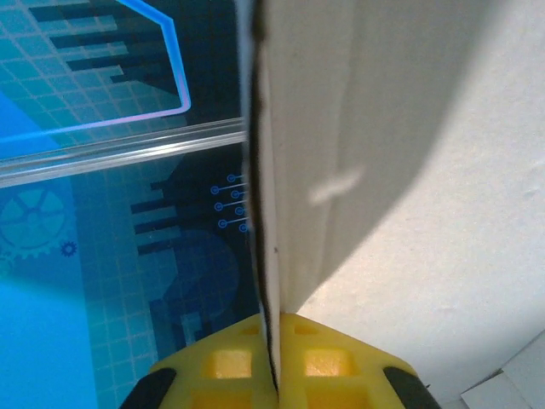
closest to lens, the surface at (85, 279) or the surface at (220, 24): The surface at (220, 24).
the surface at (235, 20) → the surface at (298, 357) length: 49.4 cm.
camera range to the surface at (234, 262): 66.2 cm.
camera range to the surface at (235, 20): 46.2 cm.
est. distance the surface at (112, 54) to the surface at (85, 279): 40.4 cm.
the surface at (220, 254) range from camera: 66.4 cm.
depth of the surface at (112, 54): 46.6 cm.
